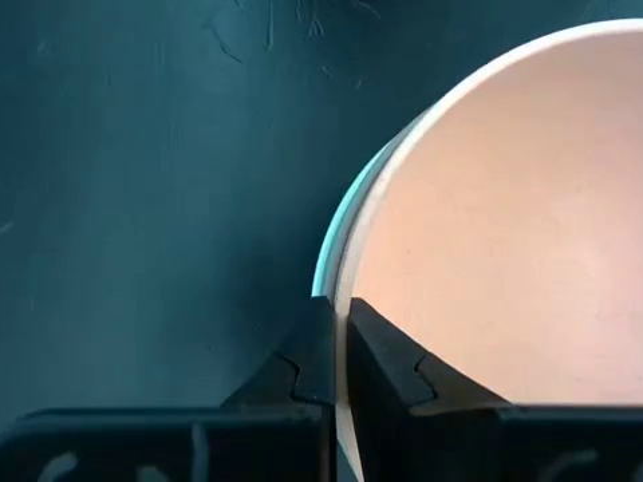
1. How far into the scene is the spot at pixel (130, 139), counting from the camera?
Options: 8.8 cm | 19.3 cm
19.3 cm
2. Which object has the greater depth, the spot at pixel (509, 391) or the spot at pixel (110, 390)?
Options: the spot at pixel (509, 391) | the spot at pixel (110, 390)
the spot at pixel (110, 390)
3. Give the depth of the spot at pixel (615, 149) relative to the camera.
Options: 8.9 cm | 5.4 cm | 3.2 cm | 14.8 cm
14.8 cm
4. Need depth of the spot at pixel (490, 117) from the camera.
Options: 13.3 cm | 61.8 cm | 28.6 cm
13.3 cm
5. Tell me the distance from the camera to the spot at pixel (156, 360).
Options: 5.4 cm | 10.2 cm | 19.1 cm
19.1 cm
